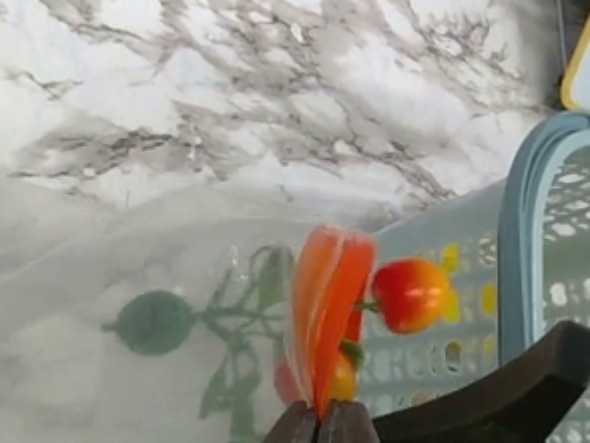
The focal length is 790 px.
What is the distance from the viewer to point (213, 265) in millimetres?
406

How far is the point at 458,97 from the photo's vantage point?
58.8 cm

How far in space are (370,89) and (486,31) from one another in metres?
0.158

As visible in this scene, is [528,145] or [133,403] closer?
[528,145]

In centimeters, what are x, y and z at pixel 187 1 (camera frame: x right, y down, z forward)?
(-5.6, -11.6, 44.3)

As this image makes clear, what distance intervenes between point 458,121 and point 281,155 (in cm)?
17.7

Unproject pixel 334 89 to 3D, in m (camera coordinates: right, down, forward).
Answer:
(0.025, -0.081, 0.503)

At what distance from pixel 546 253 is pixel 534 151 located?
178 millimetres

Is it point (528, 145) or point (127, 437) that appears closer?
point (528, 145)

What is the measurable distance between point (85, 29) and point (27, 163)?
0.253 ft

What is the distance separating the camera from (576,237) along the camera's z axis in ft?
1.526

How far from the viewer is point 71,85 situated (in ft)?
1.269

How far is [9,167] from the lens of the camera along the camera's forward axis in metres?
0.359

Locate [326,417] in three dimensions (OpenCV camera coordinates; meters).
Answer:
(0.005, 0.033, 0.130)

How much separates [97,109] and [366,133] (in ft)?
0.607

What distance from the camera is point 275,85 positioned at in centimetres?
47.1

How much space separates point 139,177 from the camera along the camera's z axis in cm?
39.9

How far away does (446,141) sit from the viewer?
56.8 centimetres

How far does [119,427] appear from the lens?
0.357 meters

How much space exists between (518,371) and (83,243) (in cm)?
24.0
